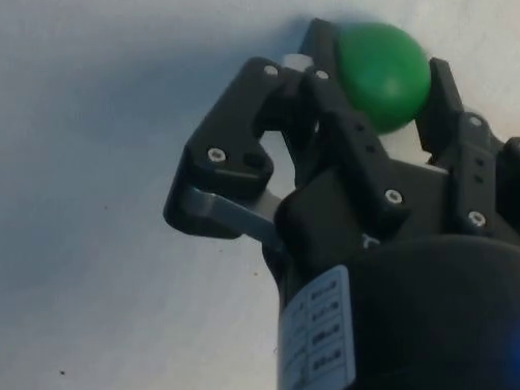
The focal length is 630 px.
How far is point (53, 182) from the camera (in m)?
0.305
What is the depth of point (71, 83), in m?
0.273
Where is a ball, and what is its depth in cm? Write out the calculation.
Pixel: (383, 74)
Edges: (380, 22), (389, 132)
Size in pixels = sqrt((389 - 380)^2 + (132 - 22)^2) = 110 px
True size: about 4.3 cm
Depth = focal length * true size / size in pixels = 630 * 4.3 / 110 = 24.6 cm
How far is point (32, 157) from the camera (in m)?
0.296
